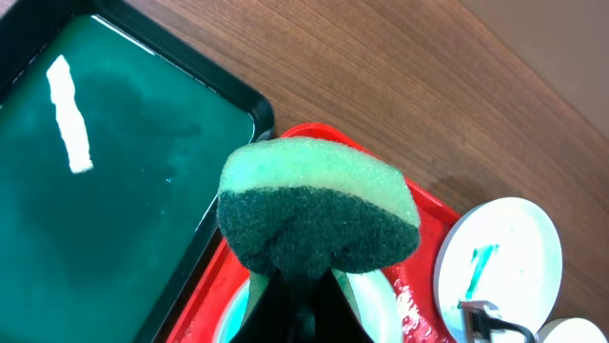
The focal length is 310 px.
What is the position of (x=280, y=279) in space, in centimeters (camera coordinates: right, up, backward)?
(-0.7, -2.8, -8.1)

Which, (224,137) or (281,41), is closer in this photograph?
(224,137)

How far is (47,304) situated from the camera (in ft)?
0.739

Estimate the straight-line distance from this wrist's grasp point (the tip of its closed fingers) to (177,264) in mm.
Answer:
199

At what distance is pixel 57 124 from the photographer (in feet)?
0.772

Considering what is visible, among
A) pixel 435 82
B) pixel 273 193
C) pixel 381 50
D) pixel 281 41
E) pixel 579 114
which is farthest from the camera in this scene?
pixel 579 114

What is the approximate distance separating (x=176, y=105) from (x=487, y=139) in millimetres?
380

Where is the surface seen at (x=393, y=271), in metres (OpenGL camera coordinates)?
(0.096, -0.107, -0.335)

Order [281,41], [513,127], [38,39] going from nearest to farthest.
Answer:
[38,39] < [281,41] < [513,127]

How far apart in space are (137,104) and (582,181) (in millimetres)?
616

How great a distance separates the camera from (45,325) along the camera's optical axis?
22.4 cm

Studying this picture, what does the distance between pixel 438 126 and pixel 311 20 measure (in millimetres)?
194

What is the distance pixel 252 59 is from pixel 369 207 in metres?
0.262

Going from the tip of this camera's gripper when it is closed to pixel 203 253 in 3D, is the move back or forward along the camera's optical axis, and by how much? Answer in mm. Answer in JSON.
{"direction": "forward", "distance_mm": 151}

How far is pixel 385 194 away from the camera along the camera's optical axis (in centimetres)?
7.8

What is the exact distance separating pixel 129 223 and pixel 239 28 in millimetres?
202

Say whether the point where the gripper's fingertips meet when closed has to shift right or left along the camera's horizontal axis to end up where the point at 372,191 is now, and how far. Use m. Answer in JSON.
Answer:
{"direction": "right", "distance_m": 0.017}

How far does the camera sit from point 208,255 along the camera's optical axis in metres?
0.255

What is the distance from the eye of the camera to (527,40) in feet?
1.349

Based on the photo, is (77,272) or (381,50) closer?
(77,272)

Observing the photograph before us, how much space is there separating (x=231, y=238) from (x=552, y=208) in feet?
1.731

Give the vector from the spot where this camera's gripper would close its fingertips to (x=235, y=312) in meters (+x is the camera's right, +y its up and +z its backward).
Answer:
(-0.060, -0.088, -0.174)

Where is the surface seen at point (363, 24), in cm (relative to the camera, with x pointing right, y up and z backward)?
(6.6, 16.7, -34.8)

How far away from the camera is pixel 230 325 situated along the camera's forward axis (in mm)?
266

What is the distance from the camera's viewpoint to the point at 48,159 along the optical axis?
23.1 centimetres

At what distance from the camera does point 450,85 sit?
0.389 meters

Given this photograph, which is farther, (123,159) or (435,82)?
(435,82)
